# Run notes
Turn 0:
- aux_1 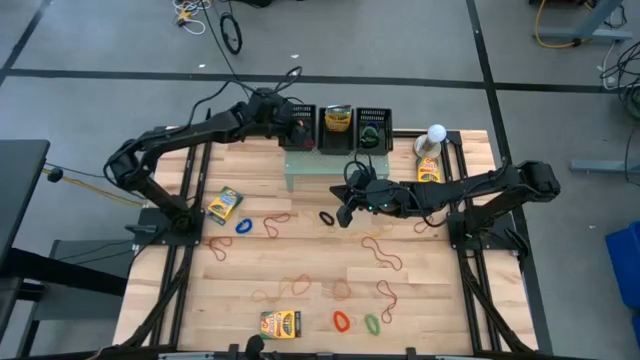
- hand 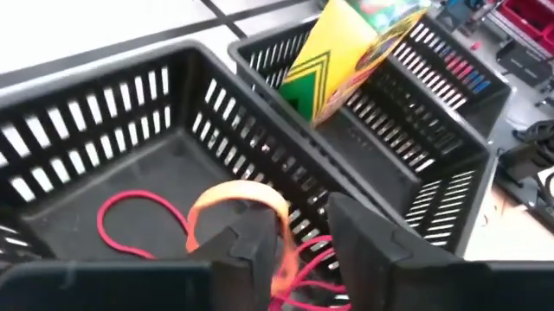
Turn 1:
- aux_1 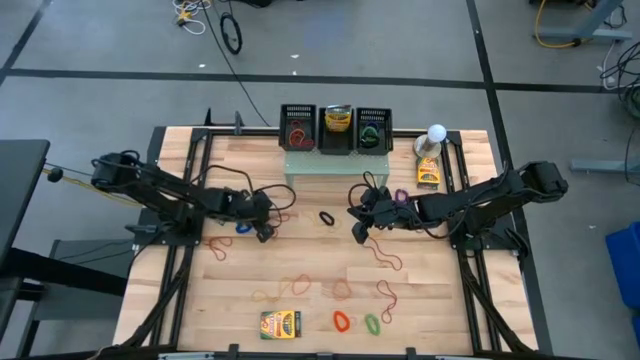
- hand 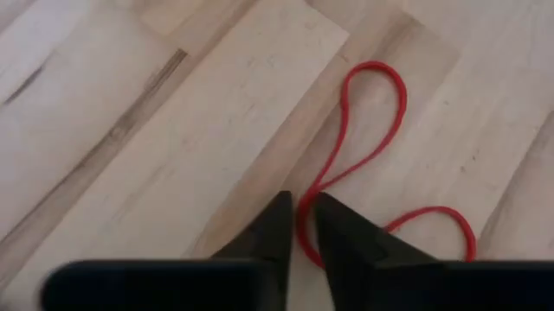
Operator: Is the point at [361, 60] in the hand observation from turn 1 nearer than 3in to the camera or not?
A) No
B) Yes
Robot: A
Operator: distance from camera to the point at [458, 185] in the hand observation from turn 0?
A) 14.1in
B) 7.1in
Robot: B
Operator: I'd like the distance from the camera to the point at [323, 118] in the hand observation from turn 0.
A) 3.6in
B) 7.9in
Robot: B
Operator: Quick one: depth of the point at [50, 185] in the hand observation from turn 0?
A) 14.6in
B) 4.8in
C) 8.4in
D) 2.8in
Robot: B
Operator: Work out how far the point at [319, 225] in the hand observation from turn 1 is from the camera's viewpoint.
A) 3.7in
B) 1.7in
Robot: A
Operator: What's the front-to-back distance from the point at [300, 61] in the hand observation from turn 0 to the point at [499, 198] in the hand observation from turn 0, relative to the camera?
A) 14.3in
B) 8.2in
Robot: A
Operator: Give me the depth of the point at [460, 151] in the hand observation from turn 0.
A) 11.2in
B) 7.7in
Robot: B
